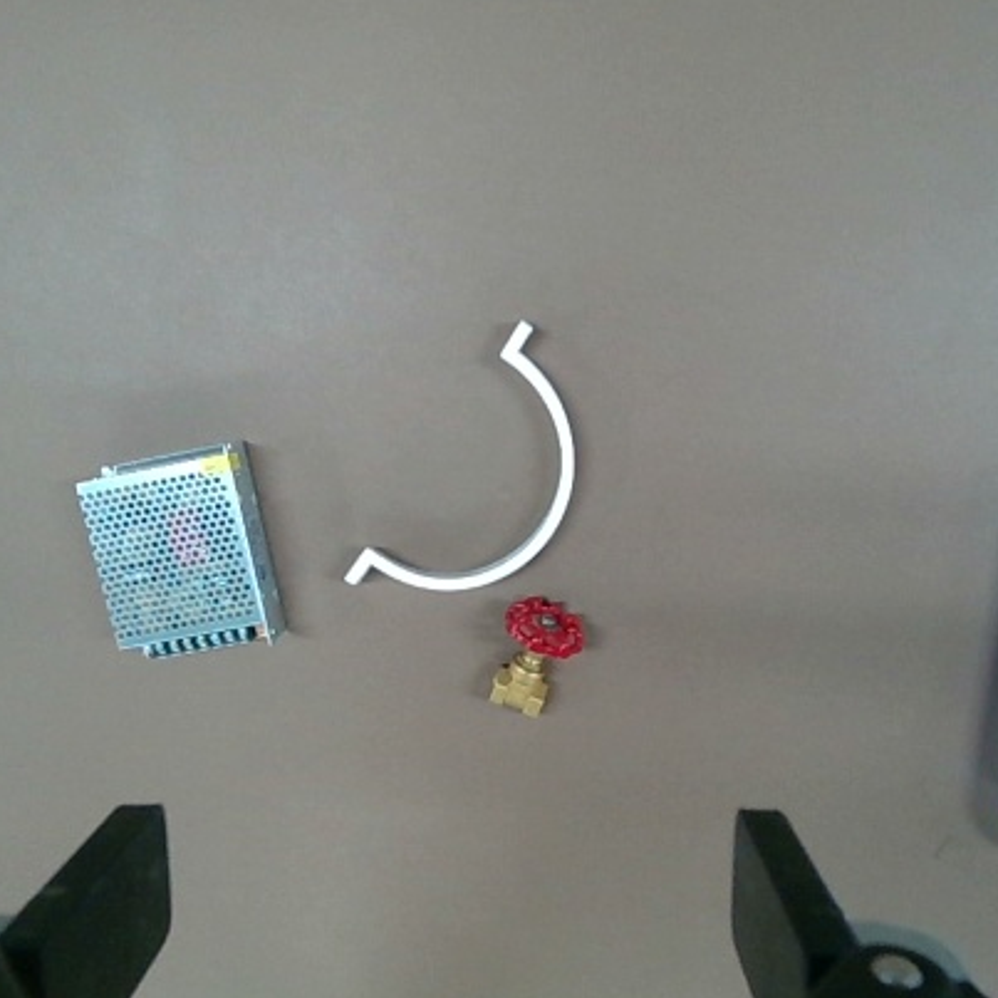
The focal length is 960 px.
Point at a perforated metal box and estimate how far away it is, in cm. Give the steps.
Position in the image: (182, 551)
Endpoints: (159, 458), (202, 649)
Size in pixels = √((202 − 159)² + (649 − 458)²) = 196 px
True size ≈ 12.5 cm
Distance = focal length × true size ÷ size in pixels = 960 × 12.5 ÷ 196 = 61.2 cm
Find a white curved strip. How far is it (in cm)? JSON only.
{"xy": [372, 560], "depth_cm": 61.0}
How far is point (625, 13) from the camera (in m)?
0.577
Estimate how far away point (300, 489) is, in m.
0.626
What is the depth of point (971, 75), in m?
0.575
